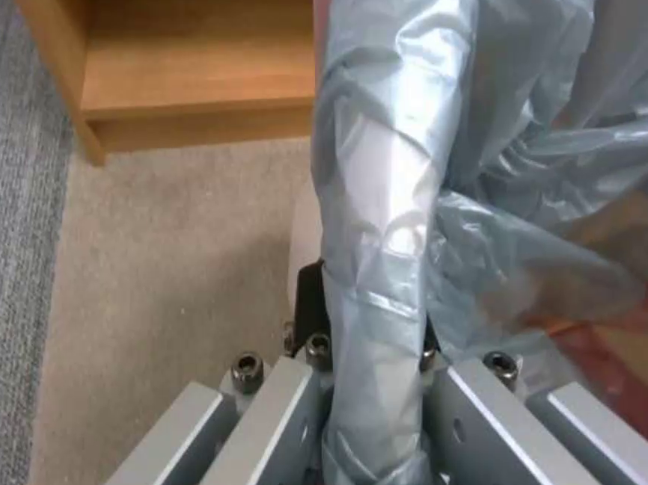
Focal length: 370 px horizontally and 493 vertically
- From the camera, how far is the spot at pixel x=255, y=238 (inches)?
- 17.5 inches
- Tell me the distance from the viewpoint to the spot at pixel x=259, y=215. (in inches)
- 18.0 inches
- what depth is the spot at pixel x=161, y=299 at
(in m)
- 0.401 meters
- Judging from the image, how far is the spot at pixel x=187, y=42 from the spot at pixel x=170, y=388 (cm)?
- 31.5 centimeters
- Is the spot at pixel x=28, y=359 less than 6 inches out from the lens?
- no
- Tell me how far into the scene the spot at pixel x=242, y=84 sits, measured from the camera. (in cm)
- 44.5 centimeters
